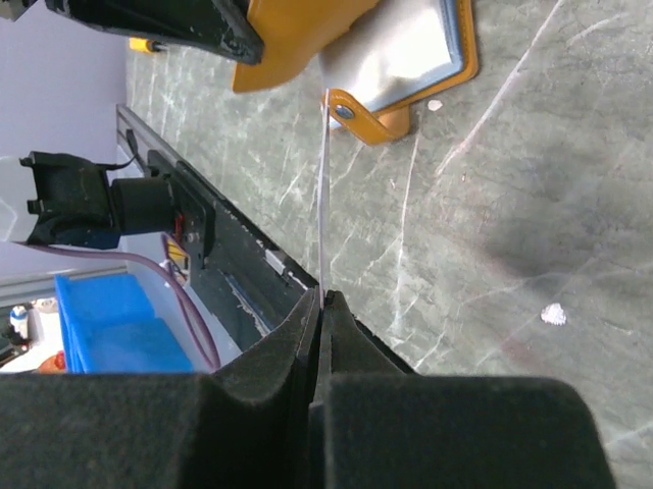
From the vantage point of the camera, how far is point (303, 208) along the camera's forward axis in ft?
1.012

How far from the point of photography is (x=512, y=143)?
176 millimetres

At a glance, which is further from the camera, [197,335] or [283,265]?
[197,335]

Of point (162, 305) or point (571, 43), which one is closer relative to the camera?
point (571, 43)

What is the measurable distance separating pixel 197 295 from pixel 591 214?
0.425 m

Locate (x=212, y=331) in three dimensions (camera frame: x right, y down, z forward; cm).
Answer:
(-12.2, 9.4, 48.0)

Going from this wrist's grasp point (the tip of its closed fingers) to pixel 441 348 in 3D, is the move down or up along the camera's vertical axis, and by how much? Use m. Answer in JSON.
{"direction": "down", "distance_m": 0.035}

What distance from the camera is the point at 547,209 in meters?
0.167

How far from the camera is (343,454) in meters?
0.030

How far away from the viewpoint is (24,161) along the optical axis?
41.5 cm

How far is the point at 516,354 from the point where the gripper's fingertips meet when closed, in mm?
95

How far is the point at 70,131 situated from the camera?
68.5cm

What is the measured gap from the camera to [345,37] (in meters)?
0.239

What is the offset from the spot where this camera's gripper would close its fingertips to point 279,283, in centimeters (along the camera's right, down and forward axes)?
(-3.7, 1.3, 20.2)

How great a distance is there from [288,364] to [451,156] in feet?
0.486

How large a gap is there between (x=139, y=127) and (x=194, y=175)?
0.204m

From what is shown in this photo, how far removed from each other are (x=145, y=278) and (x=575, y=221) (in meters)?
0.644

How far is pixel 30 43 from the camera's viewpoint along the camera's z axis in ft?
1.983

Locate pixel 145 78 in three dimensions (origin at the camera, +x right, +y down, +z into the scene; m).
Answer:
(-0.235, -0.215, 0.579)

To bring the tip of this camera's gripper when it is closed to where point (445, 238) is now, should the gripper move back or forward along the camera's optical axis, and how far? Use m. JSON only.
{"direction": "forward", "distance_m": 0.061}

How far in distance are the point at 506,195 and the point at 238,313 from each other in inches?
11.57

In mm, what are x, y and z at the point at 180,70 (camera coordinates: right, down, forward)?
(-155, -185, 472)

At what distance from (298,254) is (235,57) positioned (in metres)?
0.152

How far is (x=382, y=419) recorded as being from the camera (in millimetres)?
31

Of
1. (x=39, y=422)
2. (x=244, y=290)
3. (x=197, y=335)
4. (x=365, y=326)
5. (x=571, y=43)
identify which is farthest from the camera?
(x=197, y=335)

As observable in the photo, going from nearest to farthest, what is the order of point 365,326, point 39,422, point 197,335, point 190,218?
point 39,422
point 365,326
point 190,218
point 197,335

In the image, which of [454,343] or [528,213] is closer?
[528,213]
